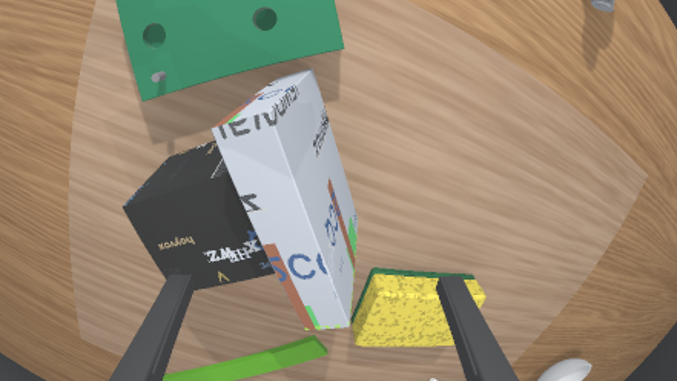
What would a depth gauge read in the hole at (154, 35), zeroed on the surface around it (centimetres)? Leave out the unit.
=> 0.6
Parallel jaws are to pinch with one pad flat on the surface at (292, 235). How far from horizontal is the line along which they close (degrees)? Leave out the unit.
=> 79
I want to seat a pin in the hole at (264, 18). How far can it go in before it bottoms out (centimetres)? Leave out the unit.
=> 1.2
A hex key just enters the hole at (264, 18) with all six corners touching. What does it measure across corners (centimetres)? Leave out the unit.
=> 1.1
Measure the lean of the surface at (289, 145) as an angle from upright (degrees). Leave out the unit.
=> 13
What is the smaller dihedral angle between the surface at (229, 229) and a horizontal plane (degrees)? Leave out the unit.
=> 0
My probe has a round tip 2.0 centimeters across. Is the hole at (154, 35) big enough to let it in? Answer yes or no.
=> No.
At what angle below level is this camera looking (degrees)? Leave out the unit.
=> 63
